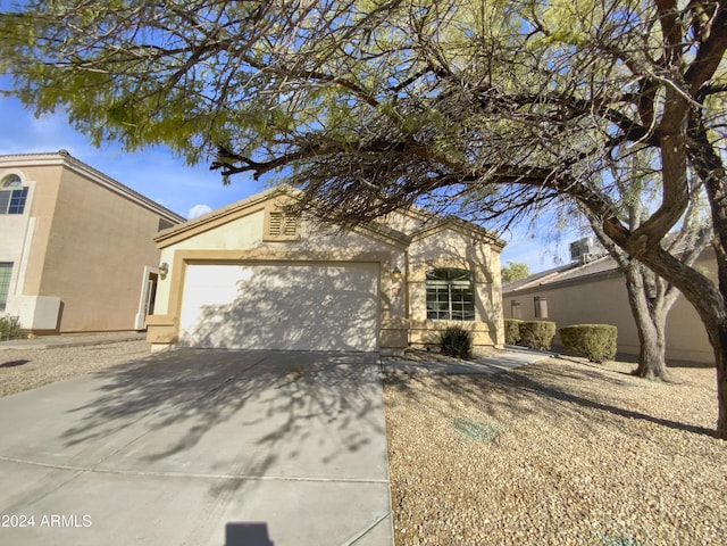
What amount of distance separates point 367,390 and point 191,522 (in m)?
3.78

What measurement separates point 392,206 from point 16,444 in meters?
5.56

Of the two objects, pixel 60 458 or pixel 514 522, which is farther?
pixel 60 458

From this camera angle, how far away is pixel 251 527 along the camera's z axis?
263cm

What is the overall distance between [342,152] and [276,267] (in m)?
6.85

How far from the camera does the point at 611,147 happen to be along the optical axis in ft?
14.2

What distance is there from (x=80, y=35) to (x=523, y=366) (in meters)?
10.0

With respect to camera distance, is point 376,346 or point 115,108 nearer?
point 115,108

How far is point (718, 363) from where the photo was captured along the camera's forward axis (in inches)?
183

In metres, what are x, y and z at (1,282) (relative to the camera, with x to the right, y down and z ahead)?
(-14.63, 0.39, 13.82)

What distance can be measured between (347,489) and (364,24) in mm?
4088

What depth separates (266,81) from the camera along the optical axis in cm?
309

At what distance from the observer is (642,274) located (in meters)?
9.20

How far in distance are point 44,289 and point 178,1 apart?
628 inches

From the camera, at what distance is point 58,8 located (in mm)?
2439

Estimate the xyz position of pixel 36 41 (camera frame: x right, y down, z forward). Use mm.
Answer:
(-2470, -1748, 2584)

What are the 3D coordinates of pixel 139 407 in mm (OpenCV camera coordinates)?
(-3342, 2005, 5090)

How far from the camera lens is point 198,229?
34.7 ft

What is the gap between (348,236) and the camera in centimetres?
1062

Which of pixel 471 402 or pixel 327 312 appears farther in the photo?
pixel 327 312

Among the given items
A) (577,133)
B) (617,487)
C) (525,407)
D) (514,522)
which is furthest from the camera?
(525,407)

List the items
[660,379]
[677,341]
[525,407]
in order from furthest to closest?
[677,341] > [660,379] > [525,407]

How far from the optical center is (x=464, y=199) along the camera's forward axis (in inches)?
214
